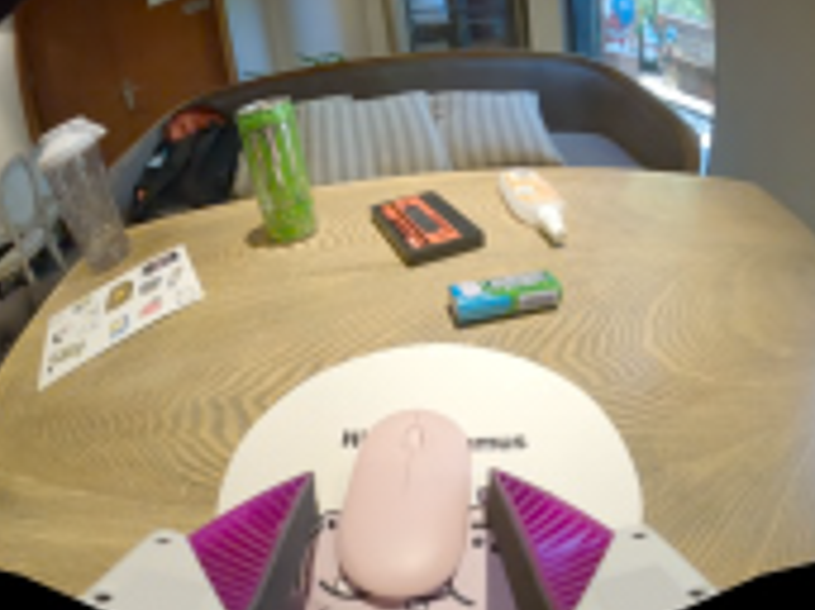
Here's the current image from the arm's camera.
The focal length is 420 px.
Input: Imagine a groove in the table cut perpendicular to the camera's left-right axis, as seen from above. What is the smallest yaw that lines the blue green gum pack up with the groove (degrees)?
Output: 86 deg
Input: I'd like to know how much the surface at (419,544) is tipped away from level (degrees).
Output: 10 deg
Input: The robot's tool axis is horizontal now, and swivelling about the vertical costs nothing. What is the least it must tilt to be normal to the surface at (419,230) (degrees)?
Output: 89 deg
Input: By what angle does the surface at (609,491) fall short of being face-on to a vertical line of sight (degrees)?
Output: 1 deg
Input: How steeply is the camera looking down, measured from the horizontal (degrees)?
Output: 38 deg
